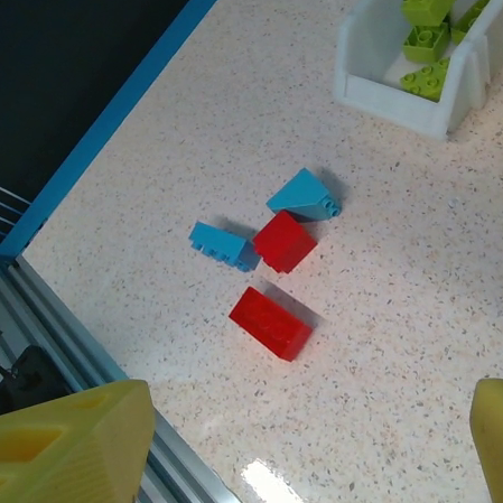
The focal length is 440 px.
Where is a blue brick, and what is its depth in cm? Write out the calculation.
Location: (219, 244)
Opposite edges: (192, 233), (258, 260)
Size in pixels = sqrt((258 - 192)**2 + (260 - 233)**2) = 71 px
Actual size ~ 6.8 cm
Depth = focal length * actual size / size in pixels = 440 * 6.8 / 71 = 42.1 cm
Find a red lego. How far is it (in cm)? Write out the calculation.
Location: (283, 334)
Opposite edges: (237, 302), (302, 347)
Size in pixels = sqrt((302 - 237)**2 + (347 - 302)**2) = 79 px
Actual size ~ 6.6 cm
Depth = focal length * actual size / size in pixels = 440 * 6.6 / 79 = 36.8 cm
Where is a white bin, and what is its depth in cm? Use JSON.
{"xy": [371, 65], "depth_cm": 41.1}
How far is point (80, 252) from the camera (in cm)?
51.7
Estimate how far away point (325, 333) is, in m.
0.350
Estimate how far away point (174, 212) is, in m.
0.479
